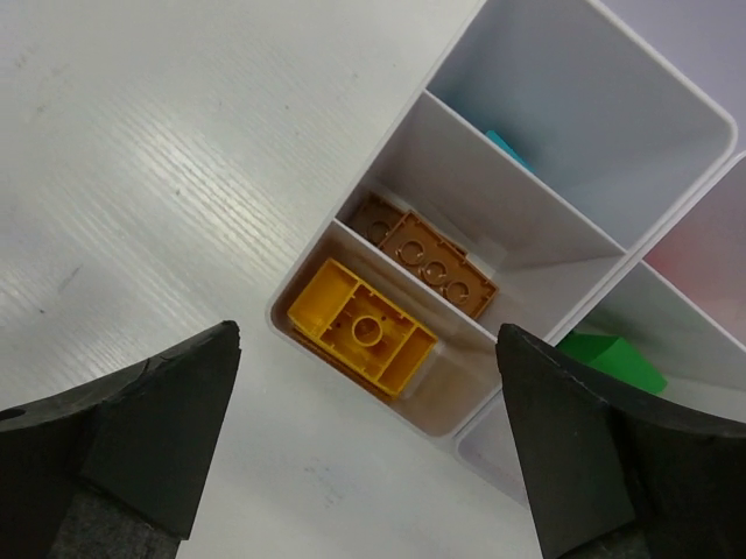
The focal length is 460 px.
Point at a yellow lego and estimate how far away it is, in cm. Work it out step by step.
Pixel: (340, 313)
Edge pixels: (306, 287), (415, 369)
Apparent size = sqrt((415 - 306)^2 + (369 - 287)^2) = 136 px
Real size ≈ 6.2 cm
Distance from the camera = focal length * real size / apparent size = 460 * 6.2 / 136 = 21.0 cm
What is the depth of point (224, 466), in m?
0.245
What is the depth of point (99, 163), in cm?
24.0
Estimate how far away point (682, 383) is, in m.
0.227
